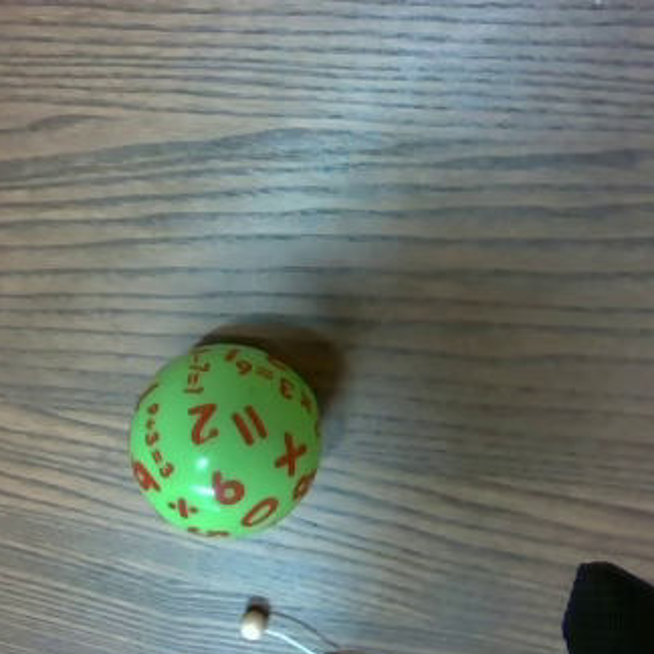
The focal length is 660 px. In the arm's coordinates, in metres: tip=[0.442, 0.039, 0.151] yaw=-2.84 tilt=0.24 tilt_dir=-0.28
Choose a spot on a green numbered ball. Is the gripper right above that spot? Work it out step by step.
Green numbered ball: at (227, 410)
Where the gripper would land: (333, 333)
Offset right in the picture ≈ -0.027 m
Offset up in the picture ≈ -0.012 m
Picture right, in the arm's axes = (cos(yaw), sin(yaw)) = (cos(-2.84), sin(-2.84)) = (-0.955, -0.297)
Picture up, in the arm's axes = (-sin(yaw), cos(yaw)) = (0.297, -0.955)
Move = offset right × picture right + offset up × picture up = -0.027 × (-0.955, -0.297) + (-0.012) × (0.297, -0.955) = (0.022, 0.019) m
New position = tip + move = (0.442, 0.039) + (0.022, 0.019) = (0.464, 0.058) m
Distance to move = √(0.022² + 0.019²) = 0.029 m
Lined up (within 0.02 m)? 0.029 ≥ 0.02, so no
